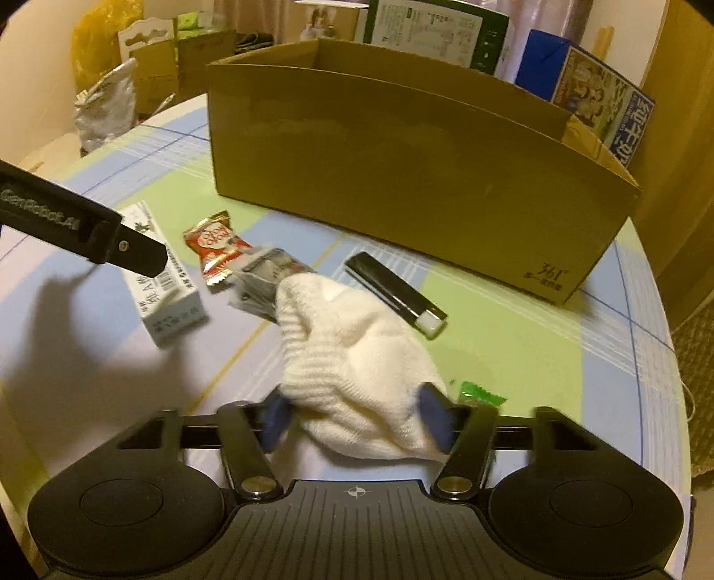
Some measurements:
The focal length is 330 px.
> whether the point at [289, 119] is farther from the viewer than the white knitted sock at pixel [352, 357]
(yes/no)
yes
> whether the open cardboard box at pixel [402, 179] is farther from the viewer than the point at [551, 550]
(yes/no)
yes
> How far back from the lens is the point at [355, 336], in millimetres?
It's 127 millimetres away.
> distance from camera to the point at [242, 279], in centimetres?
Maybe 19.7 centimetres.
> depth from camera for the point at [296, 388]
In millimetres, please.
It's 120 millimetres away.
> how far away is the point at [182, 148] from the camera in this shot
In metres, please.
Around 0.345 metres.
